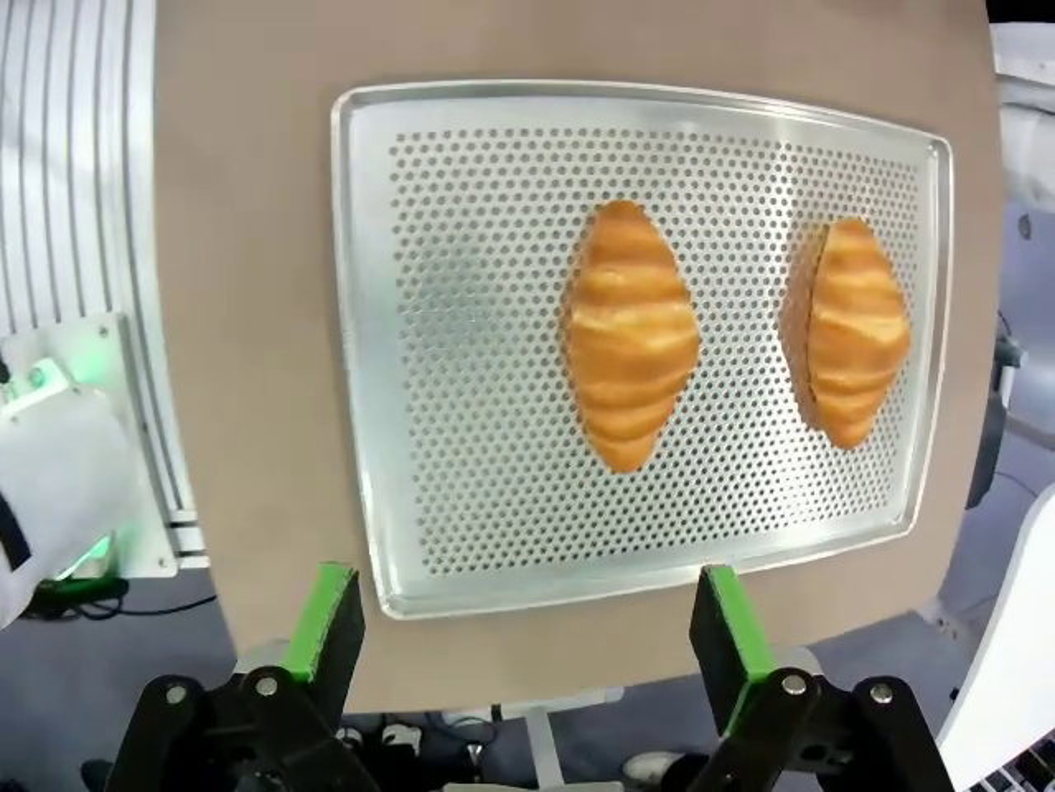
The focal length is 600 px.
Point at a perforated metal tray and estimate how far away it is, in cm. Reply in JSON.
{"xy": [470, 185], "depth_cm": 30.1}
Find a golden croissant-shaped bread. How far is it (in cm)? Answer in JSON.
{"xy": [632, 320], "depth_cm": 28.8}
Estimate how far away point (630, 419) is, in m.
0.310
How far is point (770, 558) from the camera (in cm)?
39.1
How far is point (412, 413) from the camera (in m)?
0.331
